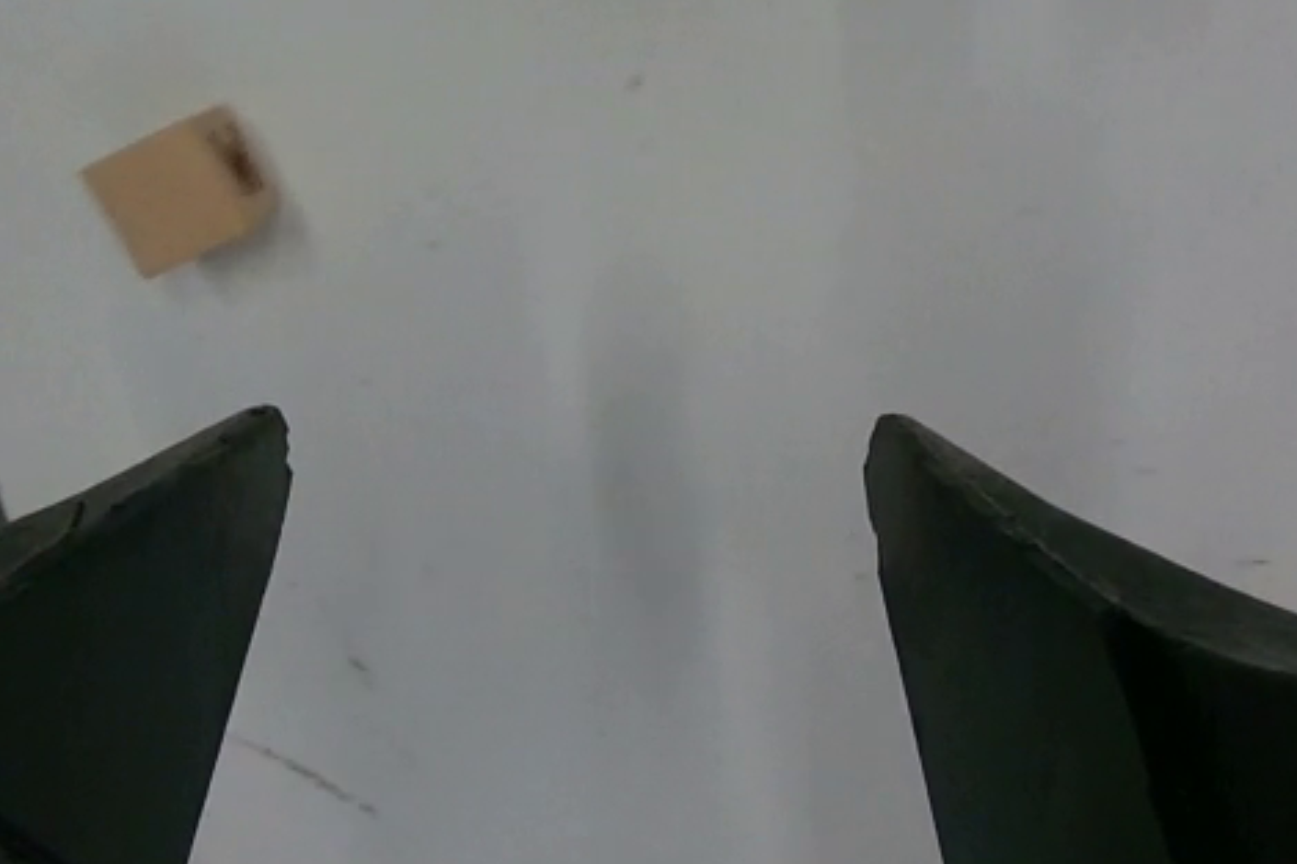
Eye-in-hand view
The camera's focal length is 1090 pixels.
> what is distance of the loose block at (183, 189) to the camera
26 cm, roughly.
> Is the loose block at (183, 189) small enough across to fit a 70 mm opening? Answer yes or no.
Yes.
